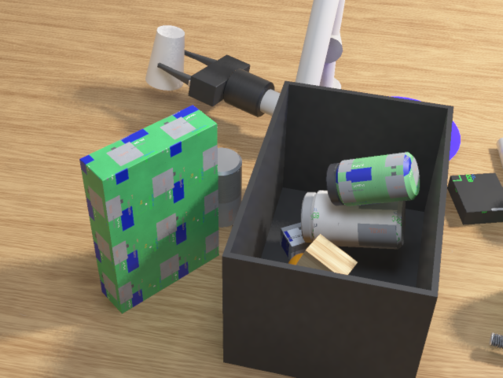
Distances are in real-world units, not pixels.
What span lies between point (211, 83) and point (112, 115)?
23.0 cm

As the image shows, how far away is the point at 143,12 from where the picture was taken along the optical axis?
1808 millimetres

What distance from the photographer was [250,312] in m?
1.030

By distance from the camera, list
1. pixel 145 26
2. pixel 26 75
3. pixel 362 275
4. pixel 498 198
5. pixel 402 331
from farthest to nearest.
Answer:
pixel 145 26, pixel 26 75, pixel 498 198, pixel 362 275, pixel 402 331

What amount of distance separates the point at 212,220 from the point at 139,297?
0.157 meters

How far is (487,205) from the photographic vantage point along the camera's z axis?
4.323 feet

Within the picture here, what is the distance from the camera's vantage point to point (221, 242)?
1288 millimetres

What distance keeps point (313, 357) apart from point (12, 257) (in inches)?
20.13

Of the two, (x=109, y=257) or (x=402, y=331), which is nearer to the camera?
(x=402, y=331)

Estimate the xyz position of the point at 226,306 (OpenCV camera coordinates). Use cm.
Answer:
(-3.2, 15.2, 103.4)

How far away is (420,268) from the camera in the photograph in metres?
1.200

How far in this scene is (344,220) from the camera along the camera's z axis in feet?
3.830

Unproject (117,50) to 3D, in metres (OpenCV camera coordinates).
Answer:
(-0.284, -0.294, 1.693)

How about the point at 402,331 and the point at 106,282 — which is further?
the point at 106,282

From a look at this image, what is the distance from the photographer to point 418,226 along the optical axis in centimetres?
131.9

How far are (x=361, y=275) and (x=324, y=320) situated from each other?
0.247 metres

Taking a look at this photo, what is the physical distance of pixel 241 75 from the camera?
1.434 m
